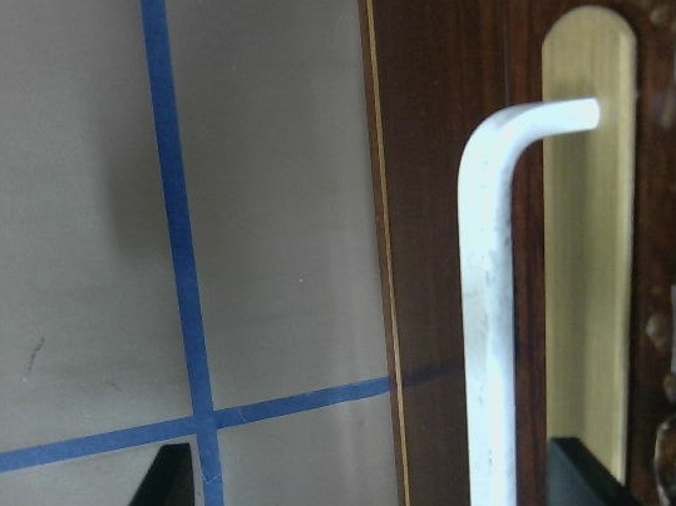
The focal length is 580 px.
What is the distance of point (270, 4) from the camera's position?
0.857 ft

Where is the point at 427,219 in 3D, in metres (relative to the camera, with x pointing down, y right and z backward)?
(-0.014, 0.037, -0.246)

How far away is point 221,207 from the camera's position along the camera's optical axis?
0.896 feet

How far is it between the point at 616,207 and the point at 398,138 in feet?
0.439

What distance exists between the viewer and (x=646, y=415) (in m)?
0.144

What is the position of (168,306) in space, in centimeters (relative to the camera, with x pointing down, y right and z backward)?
(2.5, -8.1, -27.5)

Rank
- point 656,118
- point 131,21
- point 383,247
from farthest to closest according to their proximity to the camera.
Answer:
point 383,247 > point 131,21 > point 656,118

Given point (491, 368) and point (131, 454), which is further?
point (131, 454)

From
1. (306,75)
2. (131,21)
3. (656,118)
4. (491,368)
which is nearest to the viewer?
(656,118)

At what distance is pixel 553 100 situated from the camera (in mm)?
150

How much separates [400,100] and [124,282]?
14.9 cm

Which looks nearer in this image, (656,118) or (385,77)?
(656,118)

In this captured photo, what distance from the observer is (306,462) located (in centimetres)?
31.7

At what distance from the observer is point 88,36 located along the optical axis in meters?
0.240

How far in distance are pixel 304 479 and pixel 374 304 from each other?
0.103m

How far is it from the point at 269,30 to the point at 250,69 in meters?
0.020

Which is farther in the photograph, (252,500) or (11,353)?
(252,500)

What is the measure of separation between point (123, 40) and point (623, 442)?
0.235 meters

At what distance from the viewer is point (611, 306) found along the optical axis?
14.4cm

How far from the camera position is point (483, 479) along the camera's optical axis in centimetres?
15.7

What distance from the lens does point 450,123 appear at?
0.697ft

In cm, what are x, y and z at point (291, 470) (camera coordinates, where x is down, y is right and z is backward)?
(11.7, -2.5, -31.4)

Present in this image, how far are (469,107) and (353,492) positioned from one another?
230 mm
